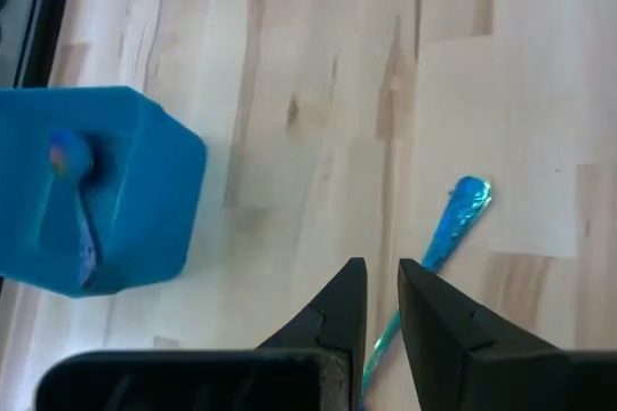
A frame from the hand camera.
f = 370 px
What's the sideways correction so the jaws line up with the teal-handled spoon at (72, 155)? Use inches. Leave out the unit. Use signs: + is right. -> -9.1
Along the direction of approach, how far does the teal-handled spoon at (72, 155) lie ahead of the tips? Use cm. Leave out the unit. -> 19.2
